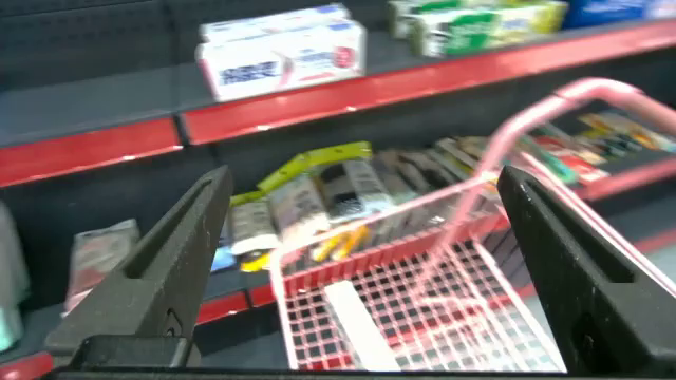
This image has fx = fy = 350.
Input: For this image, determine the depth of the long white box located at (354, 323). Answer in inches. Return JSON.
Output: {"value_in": 20}
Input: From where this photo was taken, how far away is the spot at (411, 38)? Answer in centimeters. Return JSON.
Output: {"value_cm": 50}
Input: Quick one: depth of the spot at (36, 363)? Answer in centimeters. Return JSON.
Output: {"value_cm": 62}
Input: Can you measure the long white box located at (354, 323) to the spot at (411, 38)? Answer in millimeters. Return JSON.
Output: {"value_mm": 429}
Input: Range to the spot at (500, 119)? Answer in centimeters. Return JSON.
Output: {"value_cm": 96}
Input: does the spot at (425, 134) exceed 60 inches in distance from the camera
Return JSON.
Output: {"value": false}
